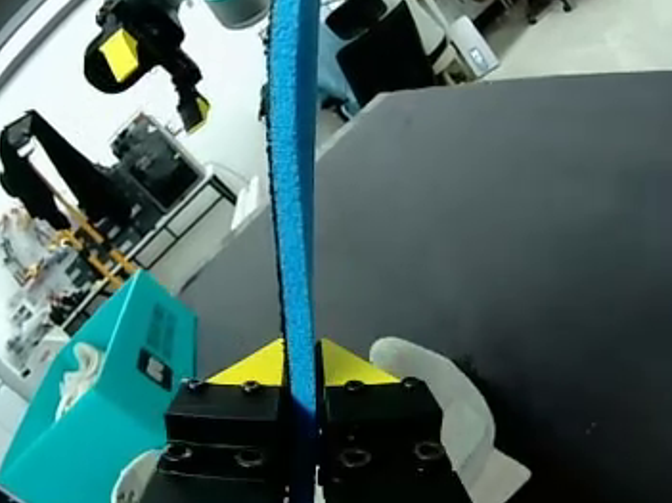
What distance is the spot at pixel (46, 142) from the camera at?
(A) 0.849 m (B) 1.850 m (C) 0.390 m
B

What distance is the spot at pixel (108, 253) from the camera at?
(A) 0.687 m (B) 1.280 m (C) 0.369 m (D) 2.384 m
D

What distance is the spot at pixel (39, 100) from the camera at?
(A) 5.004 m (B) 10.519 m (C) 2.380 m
C

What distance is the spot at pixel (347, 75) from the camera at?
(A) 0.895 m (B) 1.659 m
B

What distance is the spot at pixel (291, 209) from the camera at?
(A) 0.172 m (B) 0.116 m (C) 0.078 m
C

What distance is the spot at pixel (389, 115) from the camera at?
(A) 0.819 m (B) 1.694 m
A

